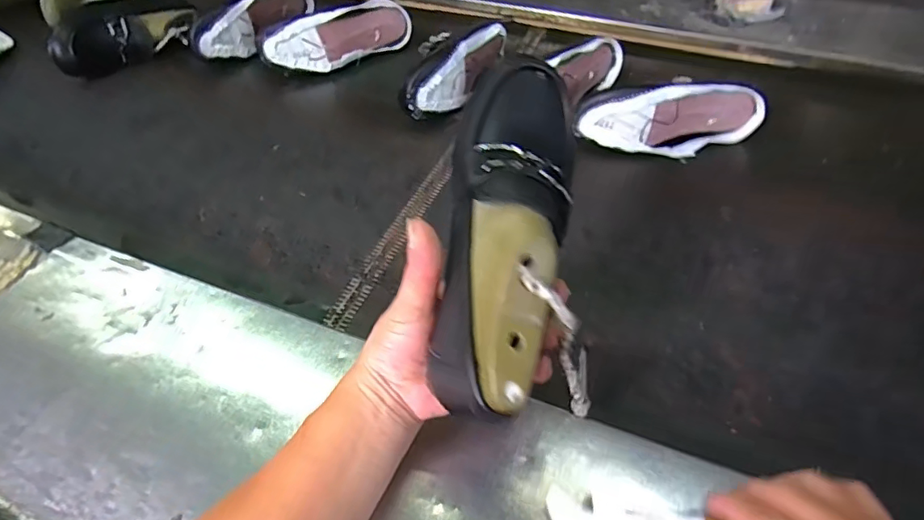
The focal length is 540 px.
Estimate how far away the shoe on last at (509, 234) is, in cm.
32.7
